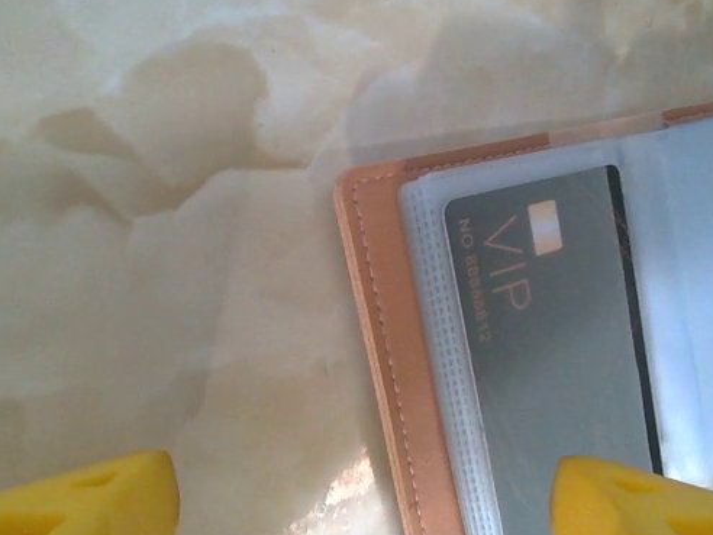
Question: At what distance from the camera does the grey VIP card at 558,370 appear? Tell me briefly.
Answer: It's roughly 126 mm from the lens.

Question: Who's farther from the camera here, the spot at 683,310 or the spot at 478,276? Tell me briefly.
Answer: I think the spot at 683,310.

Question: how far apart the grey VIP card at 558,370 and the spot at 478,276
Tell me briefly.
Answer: Approximately 31 mm.

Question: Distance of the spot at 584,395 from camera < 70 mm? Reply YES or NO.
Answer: NO

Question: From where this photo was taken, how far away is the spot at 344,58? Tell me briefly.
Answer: 115 mm, roughly.

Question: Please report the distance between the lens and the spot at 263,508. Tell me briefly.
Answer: It's 108 mm away.

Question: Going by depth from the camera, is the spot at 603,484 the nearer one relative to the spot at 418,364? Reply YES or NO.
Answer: YES

